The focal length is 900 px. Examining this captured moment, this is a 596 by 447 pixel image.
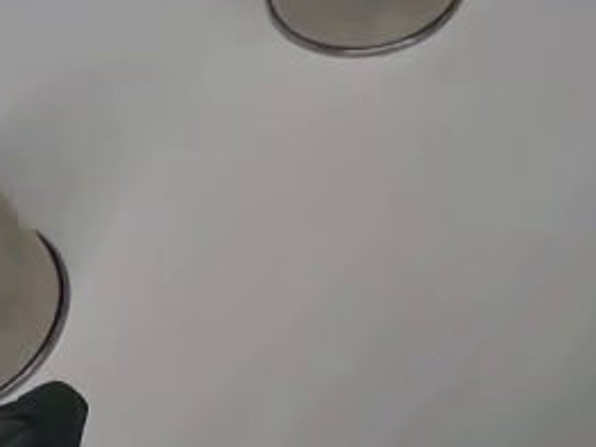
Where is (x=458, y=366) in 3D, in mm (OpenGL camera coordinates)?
(34, -30, -188)

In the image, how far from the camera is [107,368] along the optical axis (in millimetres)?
206

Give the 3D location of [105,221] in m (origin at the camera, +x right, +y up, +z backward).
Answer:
(-0.049, 0.000, -0.231)

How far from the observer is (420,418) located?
0.595ft

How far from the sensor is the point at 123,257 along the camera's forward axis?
0.224 meters

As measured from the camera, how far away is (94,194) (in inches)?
9.33

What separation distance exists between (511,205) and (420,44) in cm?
6.0

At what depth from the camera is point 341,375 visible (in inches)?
7.58

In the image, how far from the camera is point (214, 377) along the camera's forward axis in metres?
0.199

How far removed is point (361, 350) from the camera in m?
0.195

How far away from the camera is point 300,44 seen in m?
0.257

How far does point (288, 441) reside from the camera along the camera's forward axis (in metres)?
0.184

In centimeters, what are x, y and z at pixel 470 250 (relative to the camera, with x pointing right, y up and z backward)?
(4.0, -0.7, -20.6)
